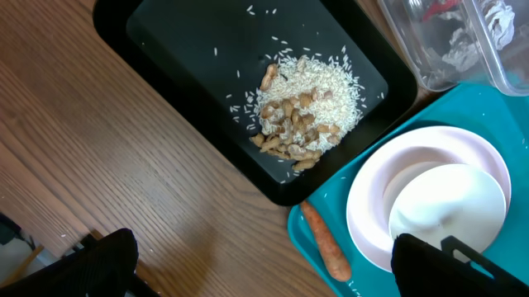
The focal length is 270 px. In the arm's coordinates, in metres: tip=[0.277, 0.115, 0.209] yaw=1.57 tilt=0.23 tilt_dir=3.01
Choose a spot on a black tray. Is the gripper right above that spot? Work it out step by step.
Black tray: pixel (157, 31)
Spot straight below the gripper: (258, 137)
Error right in the picture ≈ -0.105 m
Error up in the picture ≈ 0.109 m
Picture right, in the arm's axes = (cos(yaw), sin(yaw)) = (cos(1.57), sin(1.57)) = (0.001, 1.000)
Picture up, in the arm's axes = (-sin(yaw), cos(yaw)) = (-1.000, 0.001)
Move = error right * picture right + error up * picture up = -0.105 * (0.001, 1.000) + 0.109 * (-1.000, 0.001) = (-0.109, -0.105) m
Goal = tip + move = (0.277, 0.115) + (-0.109, -0.105) = (0.168, 0.010) m
Length of the move = sqrt((-0.109)^2 + (-0.105)^2) = 0.151 m
Lined up (within 0.02 m)? 0.151 >= 0.02, so no
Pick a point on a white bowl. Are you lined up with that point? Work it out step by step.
White bowl: pixel (450, 203)
Spot straight below the gripper: (258, 137)
Error right in the picture ≈ 0.233 m
Error up in the picture ≈ -0.080 m
Picture right, in the arm's axes = (cos(yaw), sin(yaw)) = (cos(1.57), sin(1.57)) = (0.001, 1.000)
Picture up, in the arm's axes = (-sin(yaw), cos(yaw)) = (-1.000, 0.001)
Move = error right * picture right + error up * picture up = 0.233 * (0.001, 1.000) + (-0.080) * (-1.000, 0.001) = (0.080, 0.233) m
Goal = tip + move = (0.277, 0.115) + (0.080, 0.233) = (0.357, 0.348) m
Length of the move = sqrt(0.080^2 + 0.233^2) = 0.246 m
Lined up (within 0.02 m)? 0.246 >= 0.02, so no
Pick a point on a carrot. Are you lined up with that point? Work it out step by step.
Carrot: pixel (336, 264)
Spot straight below the gripper: (258, 137)
Error right in the picture ≈ 0.092 m
Error up in the picture ≈ -0.148 m
Picture right, in the arm's axes = (cos(yaw), sin(yaw)) = (cos(1.57), sin(1.57)) = (0.001, 1.000)
Picture up, in the arm's axes = (-sin(yaw), cos(yaw)) = (-1.000, 0.001)
Move = error right * picture right + error up * picture up = 0.092 * (0.001, 1.000) + (-0.148) * (-1.000, 0.001) = (0.148, 0.092) m
Goal = tip + move = (0.277, 0.115) + (0.148, 0.092) = (0.425, 0.207) m
Length of the move = sqrt(0.148^2 + 0.092^2) = 0.174 m
Lined up (within 0.02 m)? 0.174 >= 0.02, so no
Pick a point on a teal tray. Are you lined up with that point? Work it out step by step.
Teal tray: pixel (474, 108)
Spot straight below the gripper: (258, 137)
Error right in the picture ≈ 0.241 m
Error up in the picture ≈ 0.035 m
Picture right, in the arm's axes = (cos(yaw), sin(yaw)) = (cos(1.57), sin(1.57)) = (0.001, 1.000)
Picture up, in the arm's axes = (-sin(yaw), cos(yaw)) = (-1.000, 0.001)
Move = error right * picture right + error up * picture up = 0.241 * (0.001, 1.000) + 0.035 * (-1.000, 0.001) = (-0.035, 0.241) m
Goal = tip + move = (0.277, 0.115) + (-0.035, 0.241) = (0.242, 0.356) m
Length of the move = sqrt((-0.035)^2 + 0.241^2) = 0.244 m
Lined up (within 0.02 m)? 0.244 >= 0.02, so no
